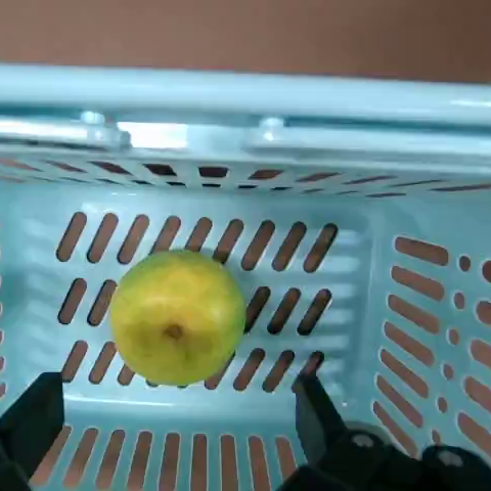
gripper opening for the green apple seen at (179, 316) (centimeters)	7.9
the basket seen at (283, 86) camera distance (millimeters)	91
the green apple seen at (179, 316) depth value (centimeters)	21.8
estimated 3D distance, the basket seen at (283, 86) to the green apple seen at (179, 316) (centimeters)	15.0
